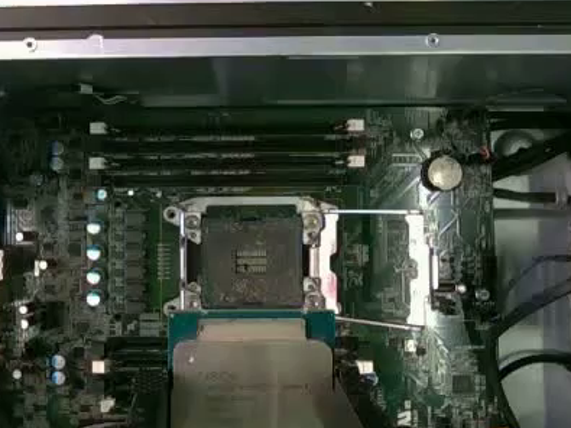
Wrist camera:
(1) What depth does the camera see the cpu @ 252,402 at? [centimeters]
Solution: Depth: 15.7 cm.
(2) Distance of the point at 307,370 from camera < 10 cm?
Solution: no
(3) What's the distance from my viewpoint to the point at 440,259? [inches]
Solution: It's 13.8 in away.
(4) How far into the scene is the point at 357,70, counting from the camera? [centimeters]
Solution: Approximately 25.9 cm.
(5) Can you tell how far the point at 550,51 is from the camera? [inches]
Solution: 7.9 in, roughly.
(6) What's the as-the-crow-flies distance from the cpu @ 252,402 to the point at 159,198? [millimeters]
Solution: I'd say 199 mm.
